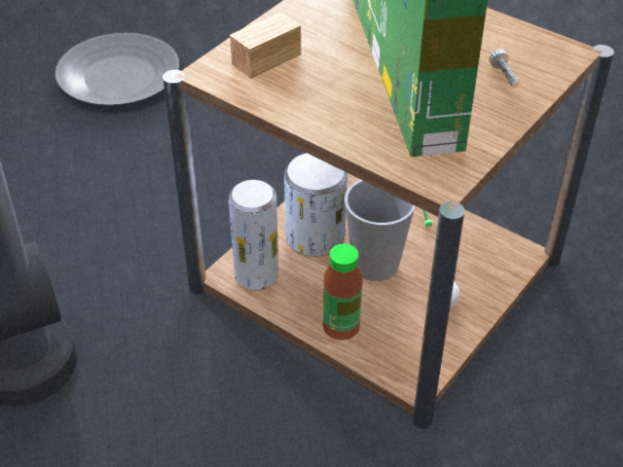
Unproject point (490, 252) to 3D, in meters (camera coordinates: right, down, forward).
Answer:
(0.219, 0.023, 1.218)

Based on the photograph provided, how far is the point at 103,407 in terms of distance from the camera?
3.518 ft

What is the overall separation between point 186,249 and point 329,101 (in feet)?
0.941

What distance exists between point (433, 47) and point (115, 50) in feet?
2.758

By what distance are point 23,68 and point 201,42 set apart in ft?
0.901

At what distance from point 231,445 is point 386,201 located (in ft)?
1.115

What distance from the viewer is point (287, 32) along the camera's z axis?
0.976 meters

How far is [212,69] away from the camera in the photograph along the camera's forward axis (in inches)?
38.91

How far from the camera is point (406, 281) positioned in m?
1.183

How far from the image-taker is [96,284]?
3.936 feet

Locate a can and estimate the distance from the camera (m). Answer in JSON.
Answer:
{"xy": [314, 205], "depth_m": 1.148}

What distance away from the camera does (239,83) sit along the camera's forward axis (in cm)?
97.2

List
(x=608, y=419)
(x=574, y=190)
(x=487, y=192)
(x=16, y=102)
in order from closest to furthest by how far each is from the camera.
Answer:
(x=608, y=419) → (x=574, y=190) → (x=487, y=192) → (x=16, y=102)

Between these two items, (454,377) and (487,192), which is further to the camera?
(487,192)

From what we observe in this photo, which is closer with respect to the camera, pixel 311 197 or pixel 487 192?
pixel 311 197

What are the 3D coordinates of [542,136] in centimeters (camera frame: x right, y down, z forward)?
(32.7, -13.7, 140.3)

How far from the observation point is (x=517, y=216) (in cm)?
128.7

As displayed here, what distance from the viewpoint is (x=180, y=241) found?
1252 millimetres
